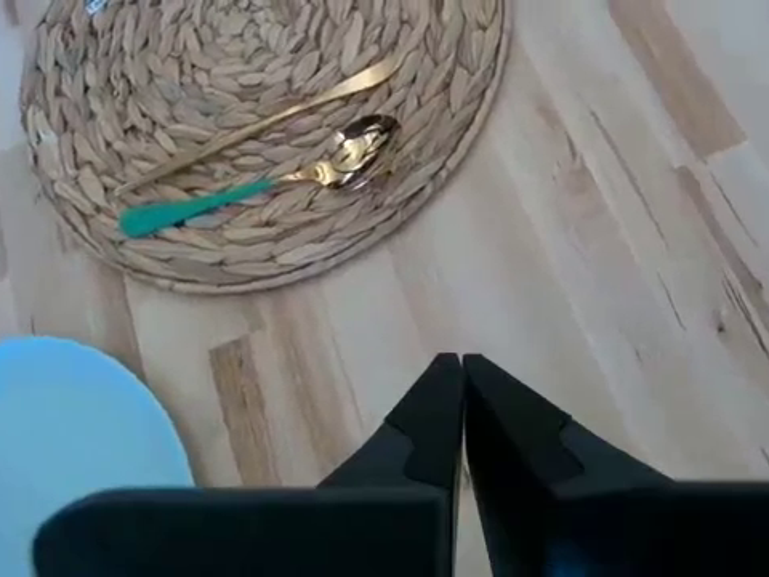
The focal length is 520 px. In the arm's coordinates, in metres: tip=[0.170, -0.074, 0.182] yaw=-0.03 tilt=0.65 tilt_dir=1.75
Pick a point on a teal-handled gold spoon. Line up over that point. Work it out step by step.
Teal-handled gold spoon: at (362, 138)
Where the gripper would land: (492, 417)
Offset right in the picture ~ -0.075 m
Offset up in the picture ~ 0.169 m
Picture right, in the arm's axes = (cos(yaw), sin(yaw)) = (cos(-0.03), sin(-0.03)) = (1.000, -0.030)
Picture up, in the arm's axes = (-sin(yaw), cos(yaw)) = (0.030, 1.000)
Move = offset right * picture right + offset up * picture up = -0.075 * (1.000, -0.030) + 0.169 * (0.030, 1.000) = (-0.070, 0.171) m
New position = tip + move = (0.170, -0.074) + (-0.070, 0.171) = (0.100, 0.097) m
Length of the move = sqrt((-0.070)**2 + 0.171**2) = 0.185 m
Lined up already (within 0.02 m)? 0.185 >= 0.02, so no
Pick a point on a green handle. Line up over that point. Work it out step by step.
Green handle: at (146, 218)
Where the gripper would land: (492, 417)
Offset right in the picture ~ -0.224 m
Offset up in the picture ~ 0.127 m
Picture right, in the arm's axes = (cos(yaw), sin(yaw)) = (cos(-0.03), sin(-0.03)) = (1.000, -0.030)
Picture up, in the arm's axes = (-sin(yaw), cos(yaw)) = (0.030, 1.000)
Move = offset right * picture right + offset up * picture up = -0.224 * (1.000, -0.030) + 0.127 * (0.030, 1.000) = (-0.220, 0.134) m
New position = tip + move = (0.170, -0.074) + (-0.220, 0.134) = (-0.050, 0.060) m
Length of the move = sqrt((-0.220)**2 + 0.134**2) = 0.258 m
Lined up already (within 0.02 m)? 0.258 >= 0.02, so no
